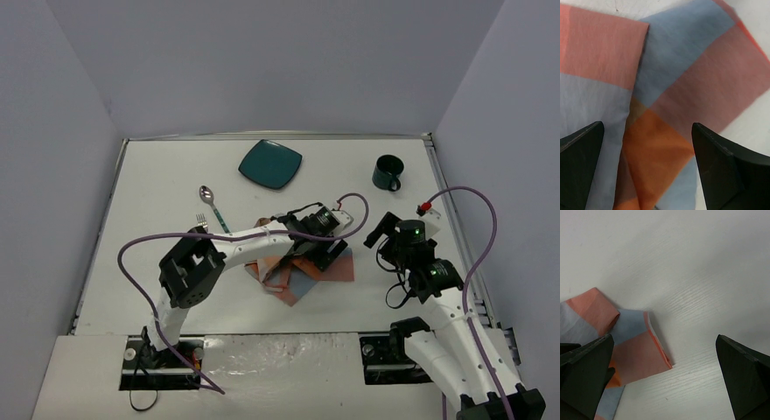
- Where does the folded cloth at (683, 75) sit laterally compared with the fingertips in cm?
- right by 3.3 cm
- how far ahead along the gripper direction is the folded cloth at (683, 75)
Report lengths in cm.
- 4.5 cm
